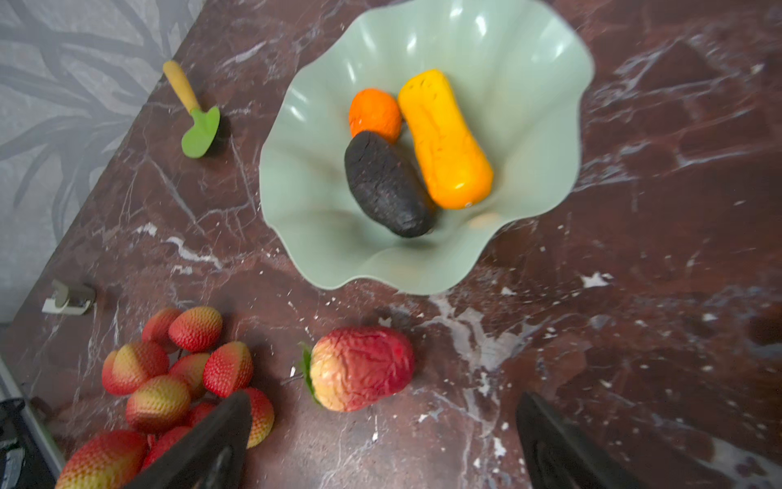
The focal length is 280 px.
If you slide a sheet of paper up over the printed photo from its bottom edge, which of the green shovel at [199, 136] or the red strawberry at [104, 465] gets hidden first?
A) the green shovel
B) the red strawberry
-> B
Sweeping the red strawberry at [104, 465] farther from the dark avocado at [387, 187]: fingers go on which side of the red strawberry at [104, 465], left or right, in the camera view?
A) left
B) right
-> B
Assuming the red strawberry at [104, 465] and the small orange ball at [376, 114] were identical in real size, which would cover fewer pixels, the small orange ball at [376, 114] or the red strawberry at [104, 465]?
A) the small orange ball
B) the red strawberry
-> A
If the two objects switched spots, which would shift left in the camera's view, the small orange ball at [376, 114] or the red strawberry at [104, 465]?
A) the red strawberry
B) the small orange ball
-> B
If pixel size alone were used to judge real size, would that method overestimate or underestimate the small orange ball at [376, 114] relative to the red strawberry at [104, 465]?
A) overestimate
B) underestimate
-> B
